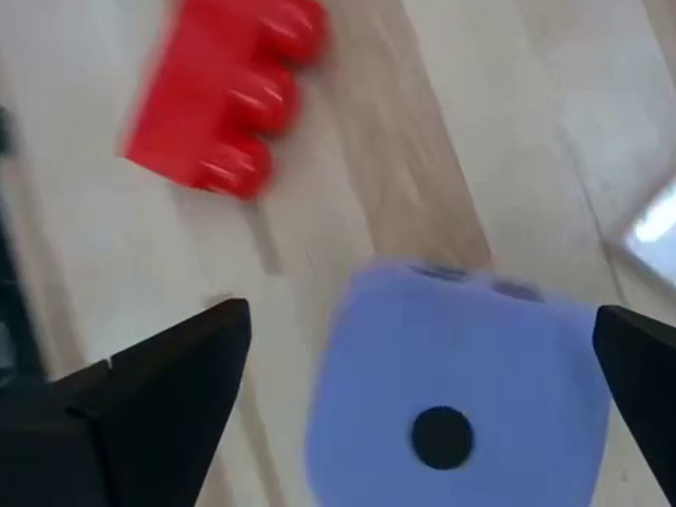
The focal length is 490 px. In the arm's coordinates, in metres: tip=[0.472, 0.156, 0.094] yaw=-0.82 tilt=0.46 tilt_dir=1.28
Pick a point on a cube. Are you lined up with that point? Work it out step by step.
Cube: at (453, 387)
Where the gripper would land: (439, 309)
Error right in the image ≈ 0.004 m
Error up in the image ≈ -0.020 m
Image right, in the arm's axes = (cos(yaw), sin(yaw)) = (cos(-0.82), sin(-0.82)) = (0.682, -0.731)
Image up, in the arm's axes = (-sin(yaw), cos(yaw)) = (0.731, 0.682)
Move = error right * image right + error up * image up = 0.004 * (0.682, -0.731) + (-0.020) * (0.731, 0.682) = (-0.012, -0.017) m
New position = tip + move = (0.472, 0.156) + (-0.012, -0.017) = (0.460, 0.139) m
Distance to move = sqrt((-0.012)^2 + (-0.017)^2) = 0.021 m
Lined up (within 0.02 m)? 0.021 >= 0.02, so no
